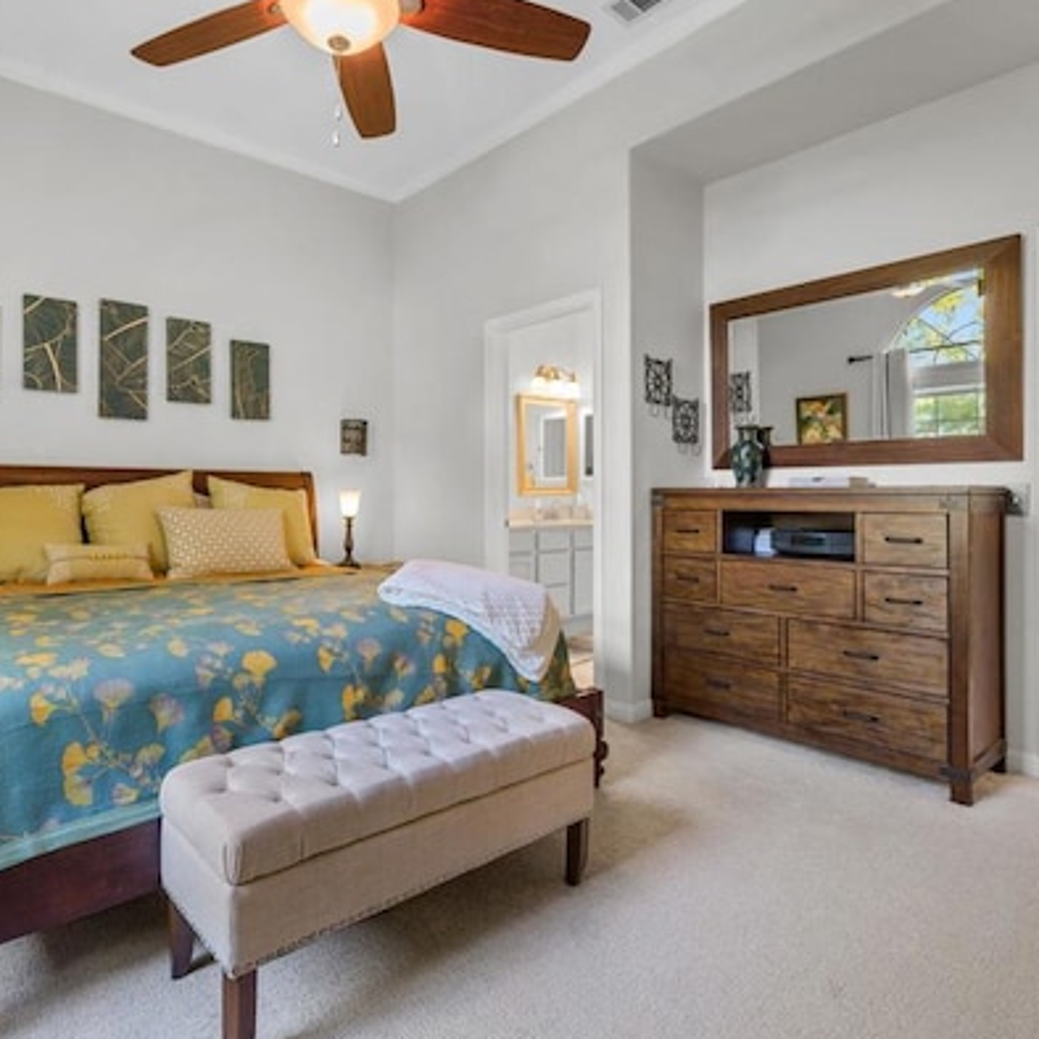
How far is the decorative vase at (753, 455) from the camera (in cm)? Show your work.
Edge pixels: (752, 423), (749, 487)
Physical size ≈ 33.1 cm
Size in pixels = √((752 − 749)² + (487 − 423)²) = 64 px
Focal length ≈ 710 px
Distance = focal length × physical size / size in pixels = 710 × 33.1 / 64 = 367.2 cm
